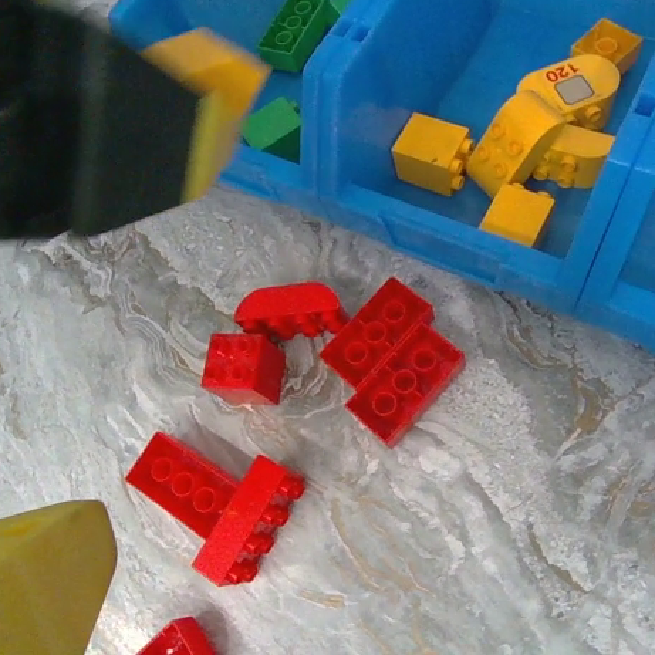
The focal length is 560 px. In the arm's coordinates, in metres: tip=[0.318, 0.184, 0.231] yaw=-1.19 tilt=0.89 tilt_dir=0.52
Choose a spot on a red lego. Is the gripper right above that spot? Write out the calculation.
Red lego: at (245, 364)
Where the gripper would land: (459, 557)
Error right in the picture ≈ -0.107 m
Error up in the picture ≈ 0.098 m
Picture right, in the arm's axes = (cos(yaw), sin(yaw)) = (cos(-1.19), sin(-1.19)) = (0.372, -0.928)
Picture up, in the arm's axes = (-sin(yaw), cos(yaw)) = (0.928, 0.372)
Move = error right × picture right + error up × picture up = -0.107 × (0.372, -0.928) + 0.098 × (0.928, 0.372) = (0.051, 0.136) m
Goal = tip + move = (0.318, 0.184) + (0.051, 0.136) = (0.369, 0.320) m
Distance to move = √(0.051² + 0.136²) = 0.145 m
Lined up (within 0.02 m)? 0.145 ≥ 0.02, so no
